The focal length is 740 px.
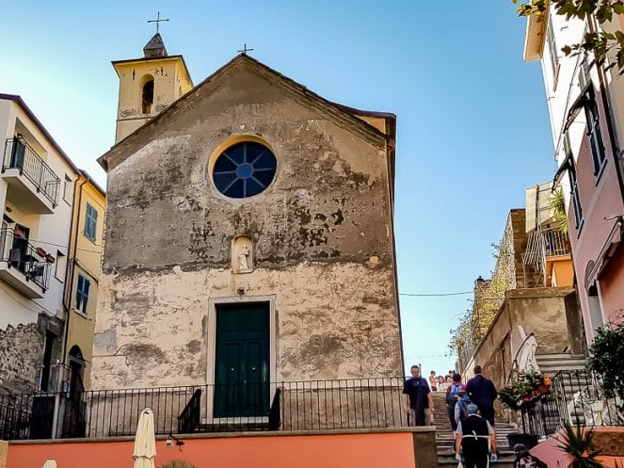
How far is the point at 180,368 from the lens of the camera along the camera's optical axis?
1416 centimetres

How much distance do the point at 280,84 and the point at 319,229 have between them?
3.53m

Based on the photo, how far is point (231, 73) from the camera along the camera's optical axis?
53.9 ft

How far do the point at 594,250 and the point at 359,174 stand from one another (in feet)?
16.0

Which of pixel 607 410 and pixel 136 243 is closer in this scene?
pixel 607 410

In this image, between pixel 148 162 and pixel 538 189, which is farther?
pixel 538 189

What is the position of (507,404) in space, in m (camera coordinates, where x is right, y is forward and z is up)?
(3.65, 14.06, -3.18)

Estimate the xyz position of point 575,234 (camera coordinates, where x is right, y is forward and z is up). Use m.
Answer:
(6.01, 17.29, -0.02)

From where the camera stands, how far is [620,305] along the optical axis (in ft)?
44.5

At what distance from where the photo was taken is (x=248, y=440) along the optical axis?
12.4 metres

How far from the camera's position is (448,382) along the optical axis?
29464 mm

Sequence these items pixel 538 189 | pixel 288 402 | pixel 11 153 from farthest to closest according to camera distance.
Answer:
pixel 538 189 → pixel 11 153 → pixel 288 402

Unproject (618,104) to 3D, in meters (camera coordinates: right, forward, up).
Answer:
(4.87, 12.05, 2.05)

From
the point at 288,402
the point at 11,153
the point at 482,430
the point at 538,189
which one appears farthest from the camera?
the point at 538,189

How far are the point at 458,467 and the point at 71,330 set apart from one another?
1602 cm

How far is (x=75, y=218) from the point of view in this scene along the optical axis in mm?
25507

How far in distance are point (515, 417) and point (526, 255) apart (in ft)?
32.8

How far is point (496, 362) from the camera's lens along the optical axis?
2397 centimetres

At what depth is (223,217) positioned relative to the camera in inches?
598

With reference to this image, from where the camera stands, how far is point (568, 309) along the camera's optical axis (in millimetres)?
21616

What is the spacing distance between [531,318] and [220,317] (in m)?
10.6

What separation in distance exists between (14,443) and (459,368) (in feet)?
83.0

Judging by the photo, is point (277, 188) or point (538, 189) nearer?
point (277, 188)
